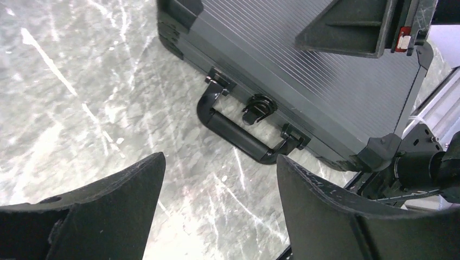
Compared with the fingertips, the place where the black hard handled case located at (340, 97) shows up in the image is higher.
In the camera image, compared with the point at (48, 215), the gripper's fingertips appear higher.
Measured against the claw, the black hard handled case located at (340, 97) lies right.
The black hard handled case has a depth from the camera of 27 centimetres.
